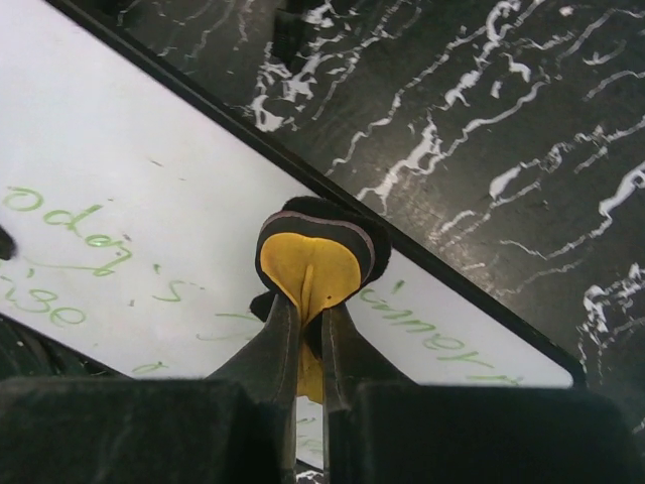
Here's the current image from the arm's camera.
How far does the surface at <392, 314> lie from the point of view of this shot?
I'd say 0.191 meters.
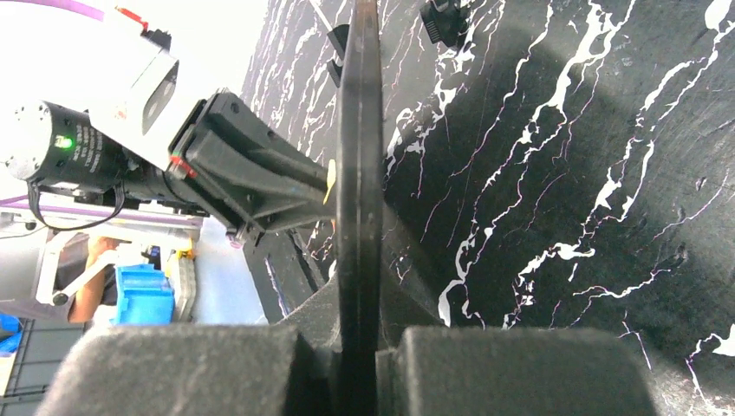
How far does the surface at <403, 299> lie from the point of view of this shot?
I'd say 0.096 meters.
